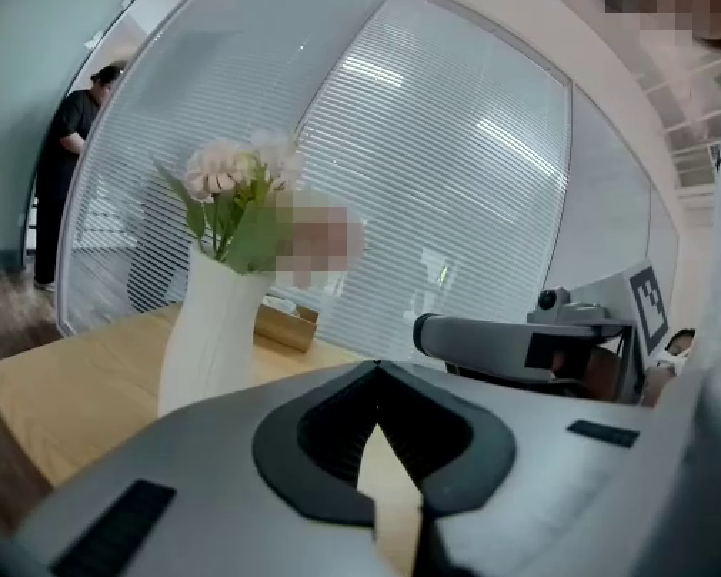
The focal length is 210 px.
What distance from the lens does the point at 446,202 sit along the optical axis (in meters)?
0.645

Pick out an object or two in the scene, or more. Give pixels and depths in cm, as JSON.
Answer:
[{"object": "vase", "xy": [213, 330], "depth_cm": 15.0}]

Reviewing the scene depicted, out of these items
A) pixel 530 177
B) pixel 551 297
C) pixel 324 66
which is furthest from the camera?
pixel 530 177

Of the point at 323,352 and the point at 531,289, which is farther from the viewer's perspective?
the point at 531,289

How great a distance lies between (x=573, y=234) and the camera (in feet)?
2.268

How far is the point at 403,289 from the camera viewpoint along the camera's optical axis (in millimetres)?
688

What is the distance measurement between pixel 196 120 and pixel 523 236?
4.254 ft

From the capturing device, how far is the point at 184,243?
0.615 meters

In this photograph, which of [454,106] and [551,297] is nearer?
[551,297]

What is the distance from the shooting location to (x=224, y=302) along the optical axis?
0.487ft

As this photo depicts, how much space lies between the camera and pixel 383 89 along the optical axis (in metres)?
0.560

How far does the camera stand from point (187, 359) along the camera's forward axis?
0.473 ft

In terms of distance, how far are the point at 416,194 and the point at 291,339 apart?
0.564 metres

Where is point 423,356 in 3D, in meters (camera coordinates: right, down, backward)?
(0.218, 0.243, -0.736)

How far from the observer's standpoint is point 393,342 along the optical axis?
2.359 ft

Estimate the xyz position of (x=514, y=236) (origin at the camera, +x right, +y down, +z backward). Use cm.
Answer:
(58.1, -18.5, -68.2)

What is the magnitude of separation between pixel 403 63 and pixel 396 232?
2.179ft

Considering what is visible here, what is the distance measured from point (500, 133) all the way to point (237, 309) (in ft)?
3.249
